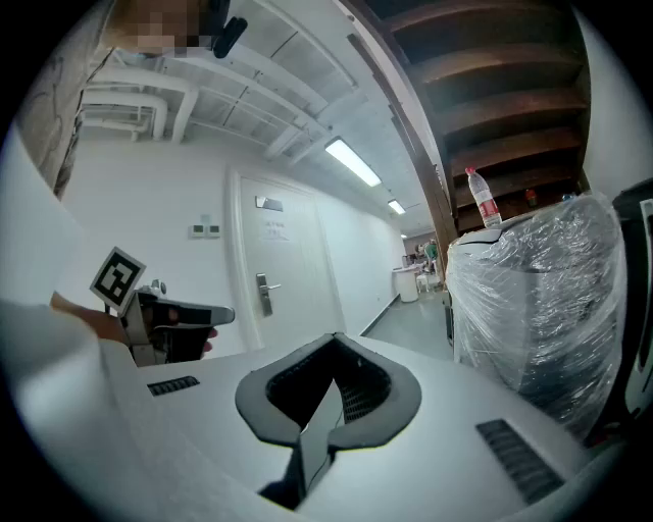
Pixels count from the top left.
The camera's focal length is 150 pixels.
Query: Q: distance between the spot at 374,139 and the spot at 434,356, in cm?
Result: 258.5 cm
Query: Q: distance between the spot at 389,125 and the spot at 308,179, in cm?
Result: 121.7 cm
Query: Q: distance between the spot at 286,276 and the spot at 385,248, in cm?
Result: 274.4 cm
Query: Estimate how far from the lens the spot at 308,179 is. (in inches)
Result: 73.6 in
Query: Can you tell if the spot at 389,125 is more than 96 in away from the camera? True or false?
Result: false
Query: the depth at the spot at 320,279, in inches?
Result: 64.9 in
